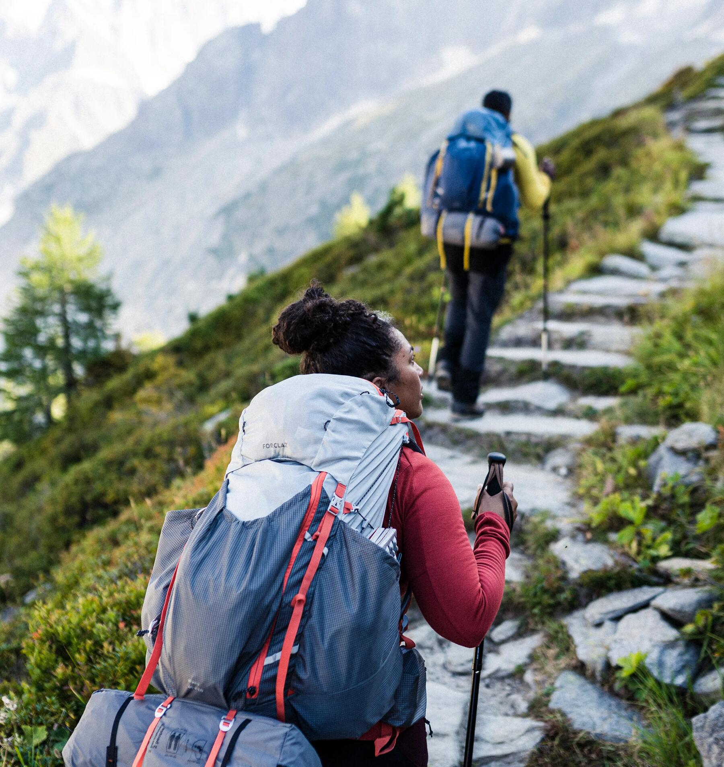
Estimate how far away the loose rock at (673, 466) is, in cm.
335.9
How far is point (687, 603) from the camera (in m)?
2.545
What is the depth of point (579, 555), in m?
3.135
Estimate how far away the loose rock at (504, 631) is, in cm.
303.1
